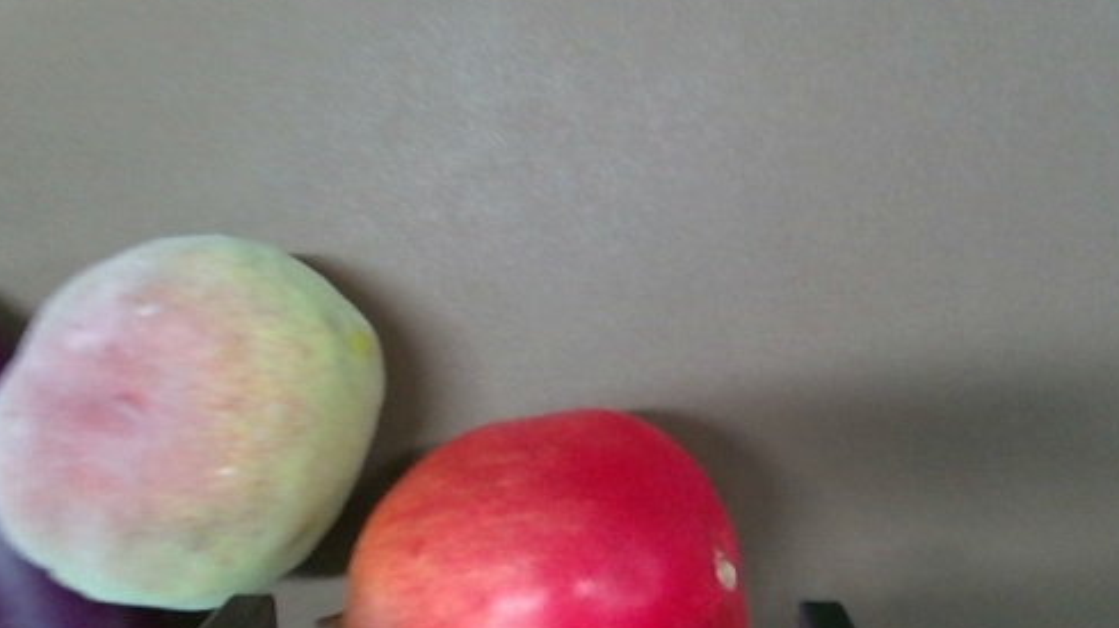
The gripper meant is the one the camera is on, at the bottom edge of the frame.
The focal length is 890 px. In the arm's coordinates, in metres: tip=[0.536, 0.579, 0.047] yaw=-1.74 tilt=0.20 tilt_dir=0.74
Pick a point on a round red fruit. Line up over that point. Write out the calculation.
Round red fruit: pixel (549, 610)
Where the gripper would land: (545, 619)
Gap right in the image: about 0.006 m
Gap up in the image: about 0.008 m
Image right, in the arm's axes = (cos(yaw), sin(yaw)) = (cos(-1.74), sin(-1.74)) = (-0.168, -0.986)
Image up, in the arm's axes = (-sin(yaw), cos(yaw)) = (0.986, -0.168)
Move = gap right * image right + gap up * image up = 0.006 * (-0.168, -0.986) + 0.008 * (0.986, -0.168) = (0.007, -0.007) m
Goal = tip + move = (0.536, 0.579) + (0.007, -0.007) = (0.543, 0.572) m
Length of the move = sqrt(0.007^2 + (-0.007)^2) = 0.010 m
Lined up already (within 0.02 m)? 0.010 < 0.02, so yes
